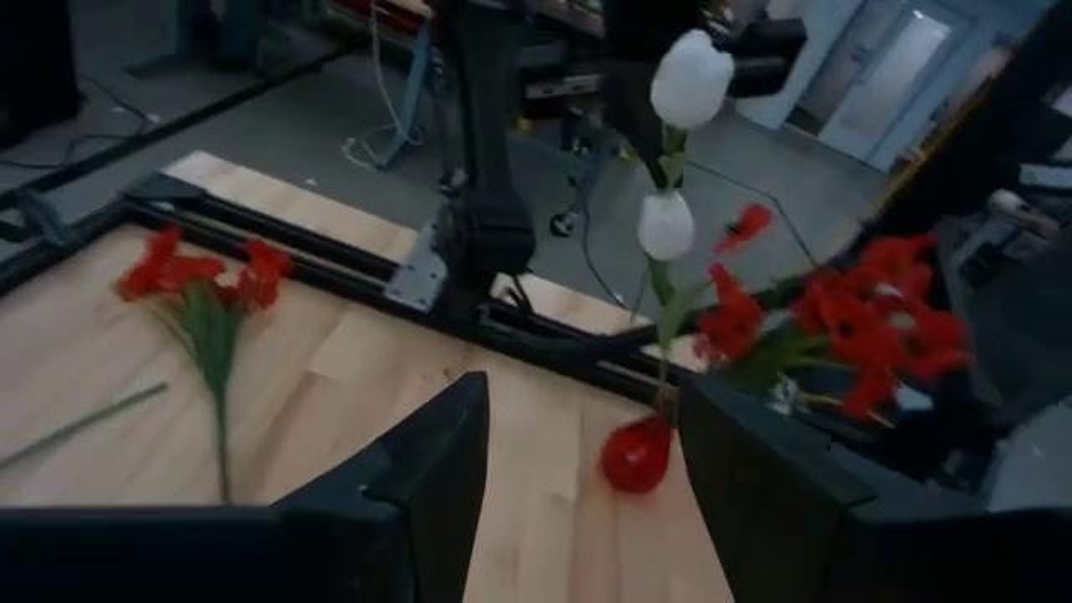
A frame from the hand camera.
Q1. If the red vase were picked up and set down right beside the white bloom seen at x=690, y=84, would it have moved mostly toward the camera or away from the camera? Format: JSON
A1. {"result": "toward the camera"}

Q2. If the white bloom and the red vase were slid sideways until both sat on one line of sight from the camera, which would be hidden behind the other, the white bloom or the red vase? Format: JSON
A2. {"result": "the red vase"}

